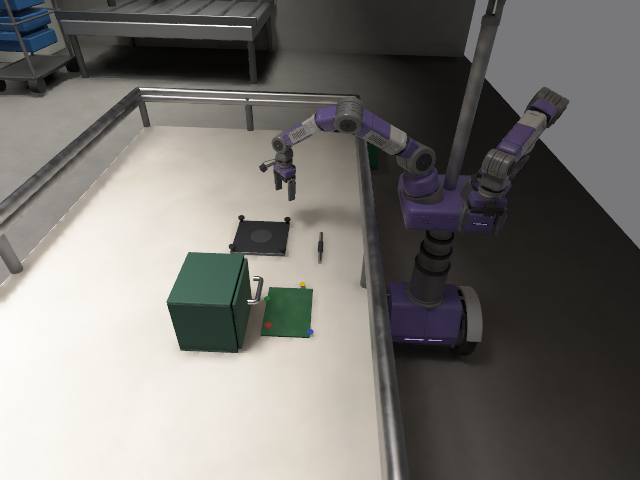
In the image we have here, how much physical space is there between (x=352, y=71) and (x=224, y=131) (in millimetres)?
4176

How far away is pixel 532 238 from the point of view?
3042 mm

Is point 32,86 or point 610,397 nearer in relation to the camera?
point 610,397

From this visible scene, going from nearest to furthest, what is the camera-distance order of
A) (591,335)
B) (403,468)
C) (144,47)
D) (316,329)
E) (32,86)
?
(403,468) < (316,329) < (591,335) < (32,86) < (144,47)

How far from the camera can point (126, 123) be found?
449.2 cm

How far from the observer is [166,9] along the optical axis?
18.484 ft

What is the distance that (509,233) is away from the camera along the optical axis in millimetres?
3084

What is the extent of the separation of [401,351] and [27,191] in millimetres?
1847

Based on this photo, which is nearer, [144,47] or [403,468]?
[403,468]

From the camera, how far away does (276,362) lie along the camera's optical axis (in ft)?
4.164

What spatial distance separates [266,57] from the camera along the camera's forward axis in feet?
21.886

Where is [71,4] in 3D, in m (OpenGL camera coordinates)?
(-4.002, 3.793, -6.694)

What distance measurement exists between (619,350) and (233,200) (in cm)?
220.8

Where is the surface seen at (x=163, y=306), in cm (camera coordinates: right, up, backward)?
(-54.1, -23.0, -143.7)

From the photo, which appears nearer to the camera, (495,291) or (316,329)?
(316,329)

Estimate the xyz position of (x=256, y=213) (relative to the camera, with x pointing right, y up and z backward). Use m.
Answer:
(-0.289, 0.121, -1.894)

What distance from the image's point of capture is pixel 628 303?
8.351 feet

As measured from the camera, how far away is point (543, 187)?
362.8cm

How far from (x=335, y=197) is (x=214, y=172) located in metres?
0.667

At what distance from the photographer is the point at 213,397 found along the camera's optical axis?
46.17 inches

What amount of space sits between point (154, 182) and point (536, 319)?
2.251 metres

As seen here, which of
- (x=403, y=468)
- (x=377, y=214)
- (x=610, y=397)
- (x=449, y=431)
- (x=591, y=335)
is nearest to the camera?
(x=403, y=468)

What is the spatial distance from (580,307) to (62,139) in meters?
4.671
